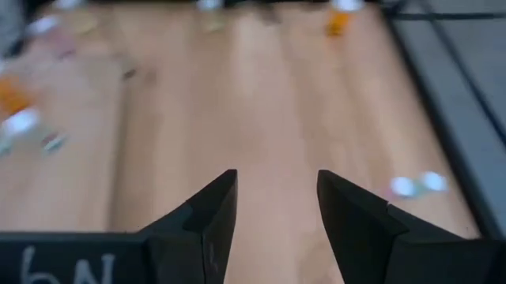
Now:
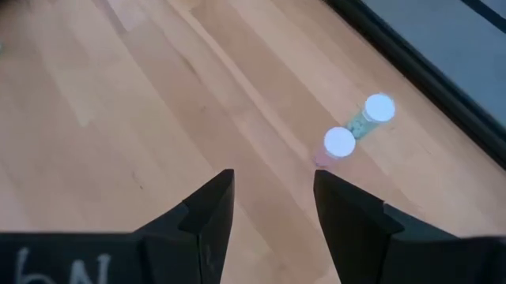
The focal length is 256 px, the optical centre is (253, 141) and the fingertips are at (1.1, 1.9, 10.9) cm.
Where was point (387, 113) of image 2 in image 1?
[436, 185]
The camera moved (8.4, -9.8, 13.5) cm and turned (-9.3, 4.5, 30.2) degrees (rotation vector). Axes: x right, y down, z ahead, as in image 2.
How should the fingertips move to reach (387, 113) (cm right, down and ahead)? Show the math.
In image 1: (436, 185)
Lens distortion: small
With the camera's turn undone = (436, 185) rotated by (9.3, -4.5, -30.2) degrees = (397, 55)
Shift in y = 55 − 113 = -58 px
Pixels from centre = 55 − 141 = -86 px
Depth = (focal length × move down − pixels from centre × move ahead) / shift = (256 × (-9.8) − (-86) × 13.5) / (-58) = (-2508.8 − (-1161)) / (-58) = -1347.8 / (-58) = 23.2 cm
Right of the camera = (x − centre x) × depth / focal length = (387 − 253) × 23.2 / 256 = 12.1 cm
Down from the camera = (y − centre y) × depth / focal length = (113 − 141) × 23.2 / 256 = -2.5 cm
From the fingertips = (right, down, depth) − fingertips = (12.1, -2.5, 23.2) − (1.1, 1.9, 10.9) = (11.0, -4.4, 12.3) cm
Between the fingers? no
